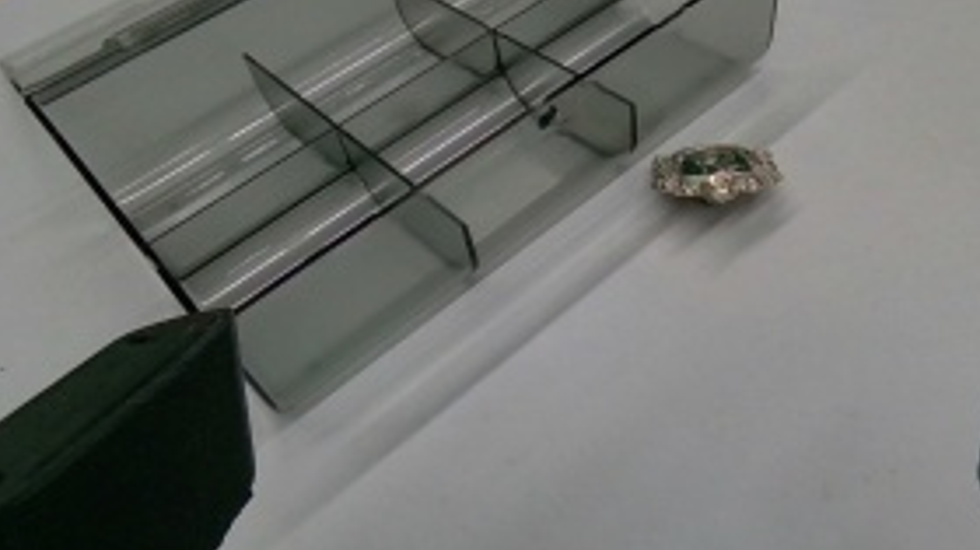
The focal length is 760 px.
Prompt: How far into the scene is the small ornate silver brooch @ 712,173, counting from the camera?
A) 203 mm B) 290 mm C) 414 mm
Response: A) 203 mm

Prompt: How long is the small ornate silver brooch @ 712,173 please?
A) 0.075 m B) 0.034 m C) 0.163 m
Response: B) 0.034 m

